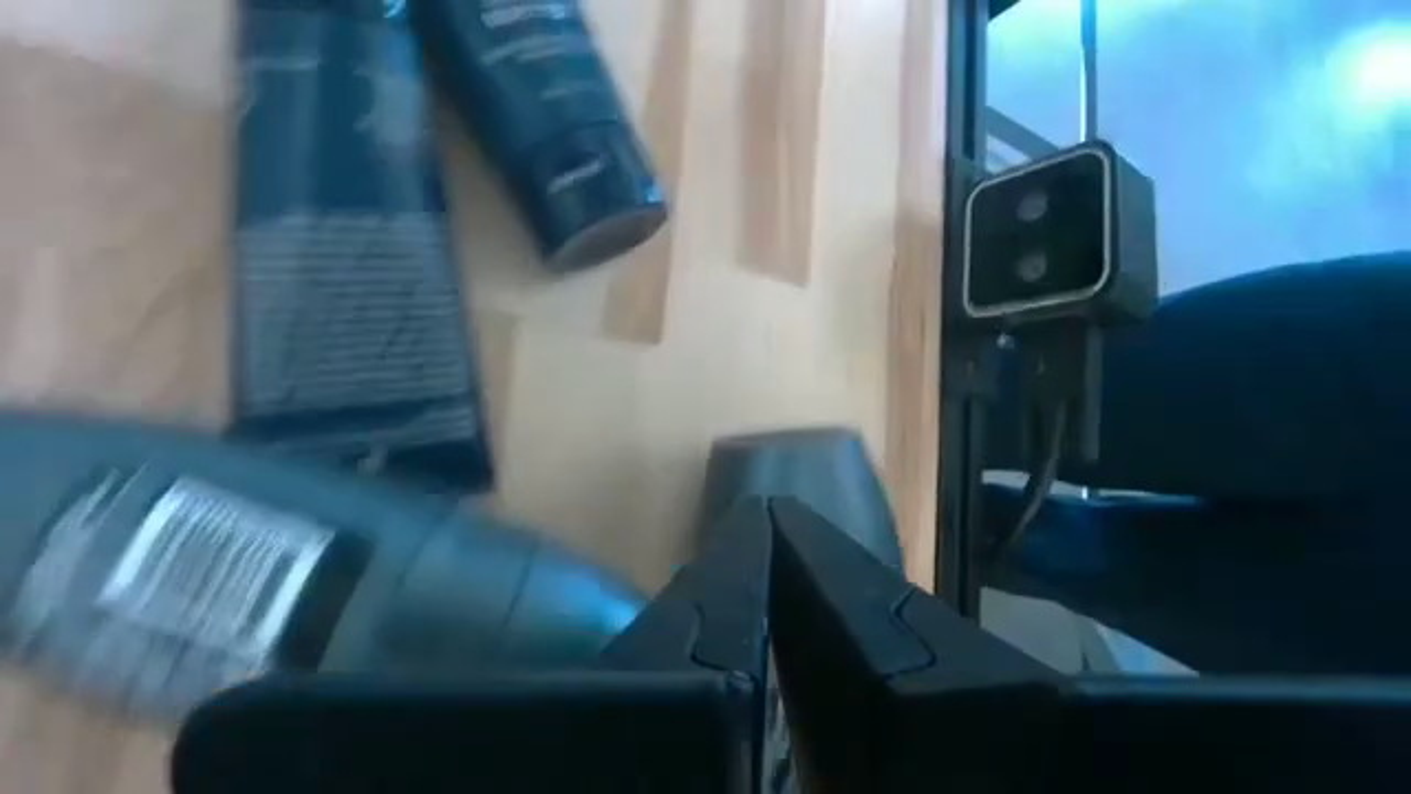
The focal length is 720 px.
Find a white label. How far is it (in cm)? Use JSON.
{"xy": [212, 572], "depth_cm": 9.7}
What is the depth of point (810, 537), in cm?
8.9
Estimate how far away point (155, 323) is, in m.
0.12
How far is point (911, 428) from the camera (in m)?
0.21
